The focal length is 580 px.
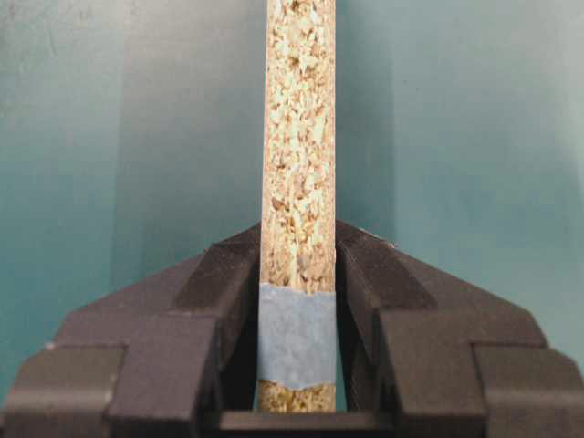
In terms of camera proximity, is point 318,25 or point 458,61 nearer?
point 318,25

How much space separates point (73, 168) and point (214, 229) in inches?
2.01

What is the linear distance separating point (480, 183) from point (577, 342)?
0.187 ft

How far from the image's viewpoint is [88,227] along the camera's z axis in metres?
0.185

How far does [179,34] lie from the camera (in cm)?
19.9

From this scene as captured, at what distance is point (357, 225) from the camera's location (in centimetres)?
18.6

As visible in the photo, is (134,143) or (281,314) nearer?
(281,314)

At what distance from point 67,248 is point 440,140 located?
0.125 m

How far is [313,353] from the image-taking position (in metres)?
0.117

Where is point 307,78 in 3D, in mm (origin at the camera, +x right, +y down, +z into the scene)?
(6, -30, 127)

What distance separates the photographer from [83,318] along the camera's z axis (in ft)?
0.272

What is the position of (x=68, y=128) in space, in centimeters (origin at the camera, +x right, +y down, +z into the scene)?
(-7.0, -2.9, 19.2)

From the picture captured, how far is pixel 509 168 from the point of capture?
0.622ft

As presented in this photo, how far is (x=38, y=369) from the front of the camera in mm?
73

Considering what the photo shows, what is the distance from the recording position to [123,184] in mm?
188

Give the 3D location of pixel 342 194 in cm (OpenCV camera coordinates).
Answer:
(2.0, -0.7, 18.8)

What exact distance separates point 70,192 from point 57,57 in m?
0.048

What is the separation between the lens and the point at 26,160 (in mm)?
190

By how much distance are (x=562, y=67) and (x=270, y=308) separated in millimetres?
144

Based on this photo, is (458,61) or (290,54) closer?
(290,54)

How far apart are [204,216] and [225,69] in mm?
51
